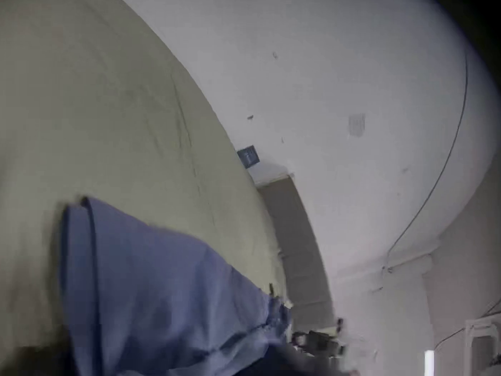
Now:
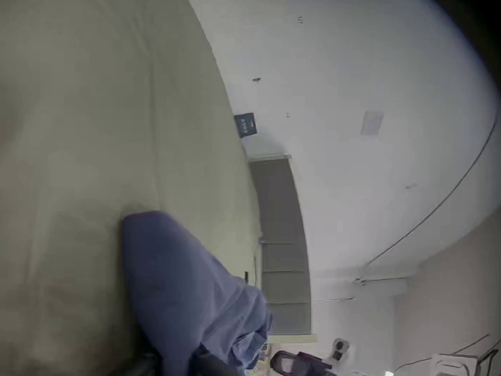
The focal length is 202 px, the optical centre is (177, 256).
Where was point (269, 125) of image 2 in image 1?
[270, 153]
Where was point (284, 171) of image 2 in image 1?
[289, 188]
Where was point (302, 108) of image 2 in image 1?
[293, 129]
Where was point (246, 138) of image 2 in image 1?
[251, 168]
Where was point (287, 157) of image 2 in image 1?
[290, 176]
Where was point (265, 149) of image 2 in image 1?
[270, 173]
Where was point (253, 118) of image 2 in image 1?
[254, 149]
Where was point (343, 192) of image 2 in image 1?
[348, 191]
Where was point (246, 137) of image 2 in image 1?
[251, 167]
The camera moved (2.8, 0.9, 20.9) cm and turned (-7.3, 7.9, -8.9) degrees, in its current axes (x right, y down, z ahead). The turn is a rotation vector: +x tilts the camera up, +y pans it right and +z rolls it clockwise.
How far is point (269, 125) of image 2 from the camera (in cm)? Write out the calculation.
Same point in image 1: (270, 153)
Lens distortion: too large to triangulate
Estimated depth ≈ 101.9 cm
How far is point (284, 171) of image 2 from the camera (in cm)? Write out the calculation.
Same point in image 1: (289, 188)
Lens distortion: too large to triangulate
Estimated depth ≈ 113.8 cm
